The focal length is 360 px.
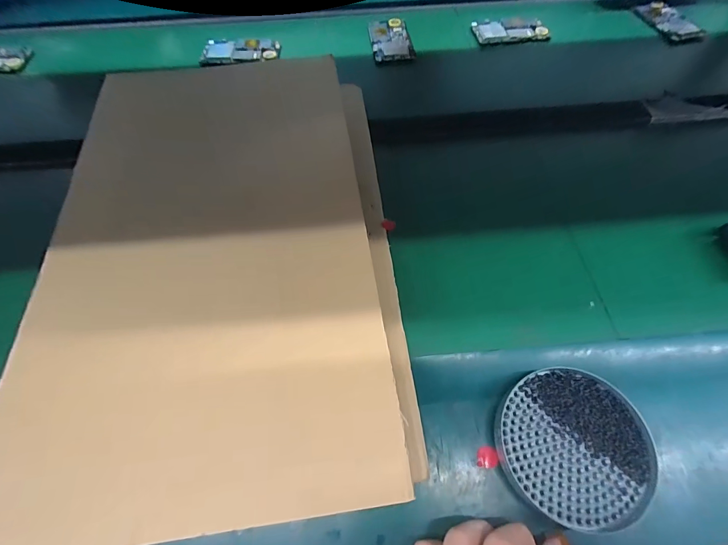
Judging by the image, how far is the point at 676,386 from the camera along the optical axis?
0.32 metres

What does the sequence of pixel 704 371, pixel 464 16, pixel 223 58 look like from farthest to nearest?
pixel 464 16 → pixel 223 58 → pixel 704 371

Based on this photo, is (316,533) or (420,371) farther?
(420,371)

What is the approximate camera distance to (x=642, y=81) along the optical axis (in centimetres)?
73.8

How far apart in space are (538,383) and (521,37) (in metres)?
0.58

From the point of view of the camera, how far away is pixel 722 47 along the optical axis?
2.467 ft

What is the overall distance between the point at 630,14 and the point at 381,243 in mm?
670

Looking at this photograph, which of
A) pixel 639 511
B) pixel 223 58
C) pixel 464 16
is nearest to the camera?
pixel 639 511

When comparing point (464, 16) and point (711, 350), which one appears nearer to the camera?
point (711, 350)

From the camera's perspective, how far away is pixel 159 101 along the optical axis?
0.41 metres

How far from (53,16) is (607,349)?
3.547ft

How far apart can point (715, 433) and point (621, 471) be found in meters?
0.10

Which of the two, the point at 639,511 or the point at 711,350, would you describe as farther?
the point at 711,350

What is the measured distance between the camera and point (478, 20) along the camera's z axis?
63.3 centimetres

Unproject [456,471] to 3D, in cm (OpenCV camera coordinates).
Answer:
(7.4, 15.9, 28.9)

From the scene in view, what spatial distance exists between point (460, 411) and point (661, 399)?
17.2cm

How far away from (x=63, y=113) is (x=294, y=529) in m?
0.69

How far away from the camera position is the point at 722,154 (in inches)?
23.83

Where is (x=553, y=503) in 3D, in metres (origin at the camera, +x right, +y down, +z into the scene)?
(0.142, 0.172, 0.270)

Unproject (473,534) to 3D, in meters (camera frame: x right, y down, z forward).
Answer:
(0.073, 0.175, 0.240)

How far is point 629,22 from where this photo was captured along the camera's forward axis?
640 mm

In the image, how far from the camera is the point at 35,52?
1.937 feet

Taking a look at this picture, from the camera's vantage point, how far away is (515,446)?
0.29 m
